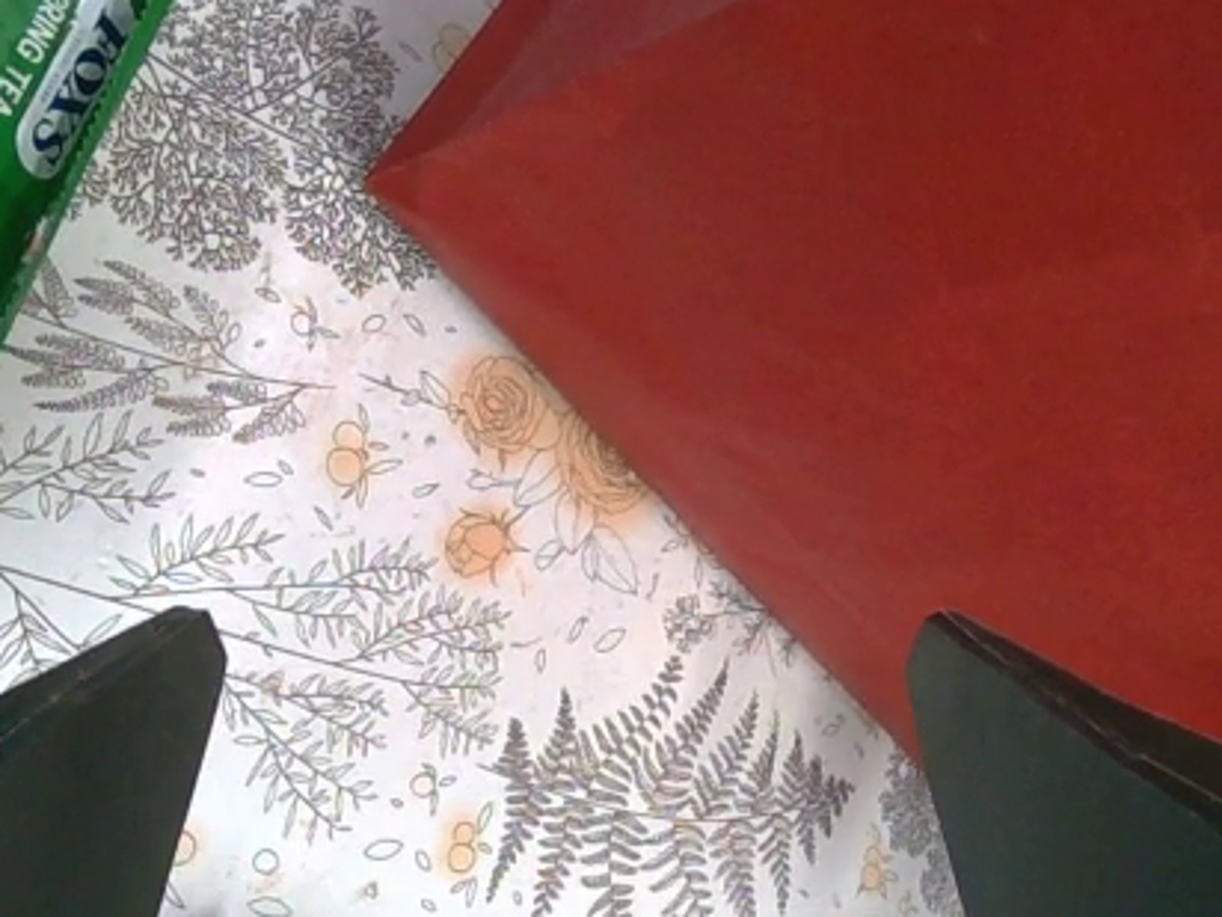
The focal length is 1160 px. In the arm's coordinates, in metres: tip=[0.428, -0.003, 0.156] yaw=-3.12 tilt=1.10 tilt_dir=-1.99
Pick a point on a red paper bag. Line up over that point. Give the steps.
Red paper bag: pixel (1001, 176)
Where the gripper would land: (153, 600)
Offset right in the picture ~ 0.079 m
Offset up in the picture ~ 0.073 m
Picture right, in the arm's axes = (cos(yaw), sin(yaw)) = (cos(-3.12), sin(-3.12)) = (-1.000, -0.022)
Picture up, in the arm's axes = (-sin(yaw), cos(yaw)) = (0.022, -1.000)
Move = offset right * picture right + offset up * picture up = 0.079 * (-1.000, -0.022) + 0.073 * (0.022, -1.000) = (-0.077, -0.075) m
Goal = tip + move = (0.428, -0.003) + (-0.077, -0.075) = (0.351, -0.078) m
Distance to move = sqrt((-0.077)**2 + (-0.075)**2) = 0.107 m
Lined up already (within 0.02 m)? 0.107 >= 0.02, so no
